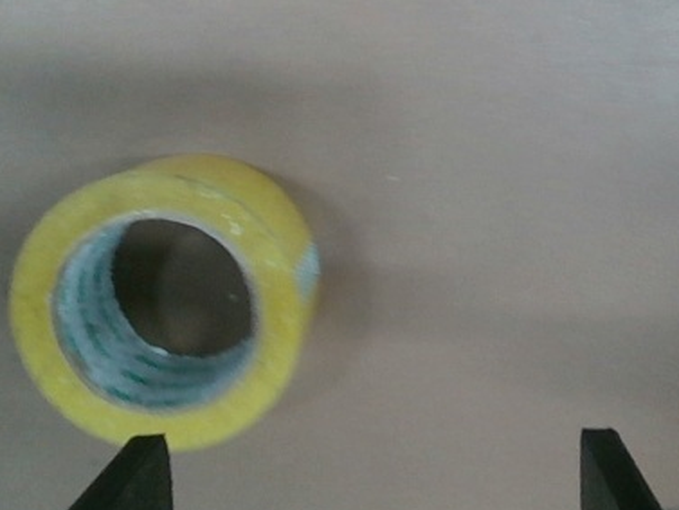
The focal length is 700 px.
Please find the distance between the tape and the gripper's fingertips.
Around 15.6 cm, I'd say.
